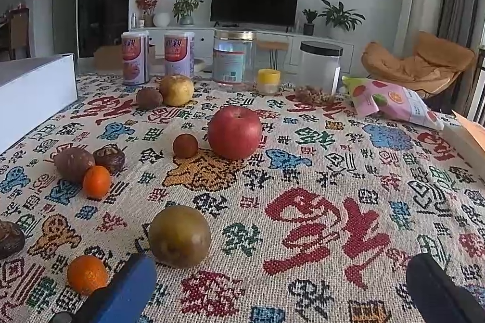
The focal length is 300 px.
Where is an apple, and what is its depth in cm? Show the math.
Location: (234, 132)
Opposite edges: (208, 130), (262, 136)
Span in pixels = sqrt((262 - 208)^2 + (136 - 130)^2) = 54 px
Physical span: about 6.3 cm
Depth = focal length * physical span / span in pixels = 300 * 6.3 / 54 = 35.0 cm
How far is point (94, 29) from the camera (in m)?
2.62
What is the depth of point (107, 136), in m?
0.38
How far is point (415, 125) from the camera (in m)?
0.53
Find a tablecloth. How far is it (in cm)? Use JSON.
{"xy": [323, 224], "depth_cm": 27.3}
